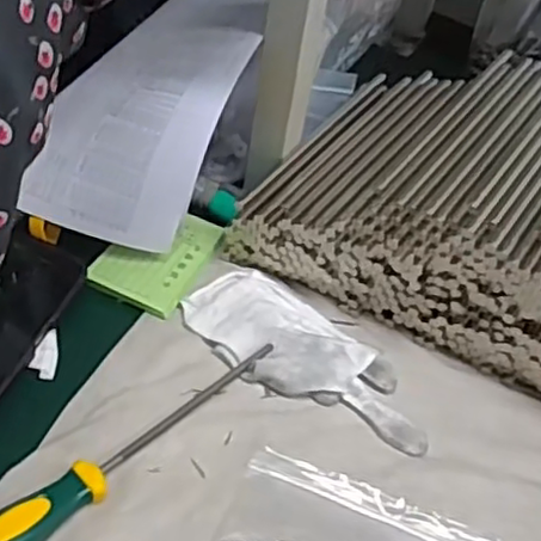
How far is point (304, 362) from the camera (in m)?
0.52
